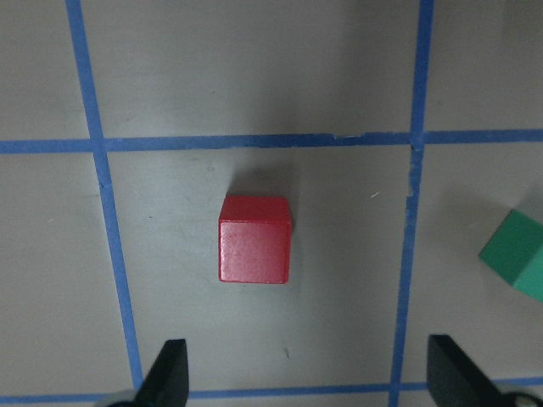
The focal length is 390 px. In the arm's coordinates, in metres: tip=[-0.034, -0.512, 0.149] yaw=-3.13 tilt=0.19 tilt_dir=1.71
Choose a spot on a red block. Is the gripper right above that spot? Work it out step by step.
Red block: at (255, 224)
Spot straight below the gripper: (288, 241)
Offset right in the picture: about -0.022 m
Offset up in the picture: about 0.013 m
Picture right, in the arm's axes = (cos(yaw), sin(yaw)) = (cos(-3.13), sin(-3.13)) = (-1.000, -0.012)
Picture up, in the arm's axes = (-sin(yaw), cos(yaw)) = (0.012, -1.000)
Move = offset right * picture right + offset up * picture up = -0.022 * (-1.000, -0.012) + 0.013 * (0.012, -1.000) = (0.022, -0.013) m
New position = tip + move = (-0.034, -0.512) + (0.022, -0.013) = (-0.012, -0.525) m
Length of the move = sqrt(0.022^2 + (-0.013)^2) = 0.026 m
Lined up (within 0.02 m)? 0.026 >= 0.02, so no
